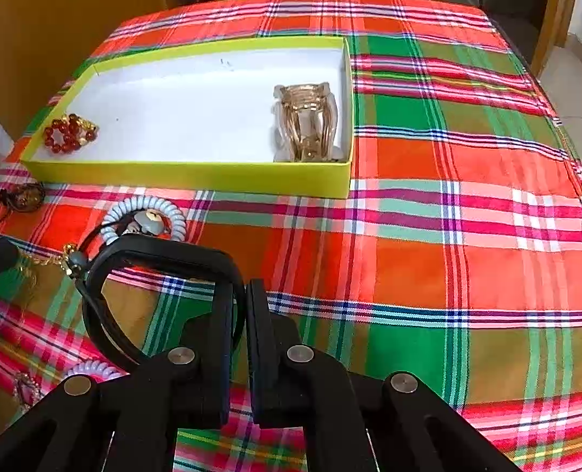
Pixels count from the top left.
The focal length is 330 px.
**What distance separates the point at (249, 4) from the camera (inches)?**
around 15 inches

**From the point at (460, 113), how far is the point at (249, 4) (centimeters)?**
around 32 centimeters

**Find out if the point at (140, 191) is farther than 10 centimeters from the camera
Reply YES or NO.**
YES

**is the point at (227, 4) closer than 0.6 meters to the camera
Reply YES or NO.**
YES

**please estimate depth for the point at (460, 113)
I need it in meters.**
around 0.24 meters

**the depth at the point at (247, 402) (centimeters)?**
around 15 centimeters

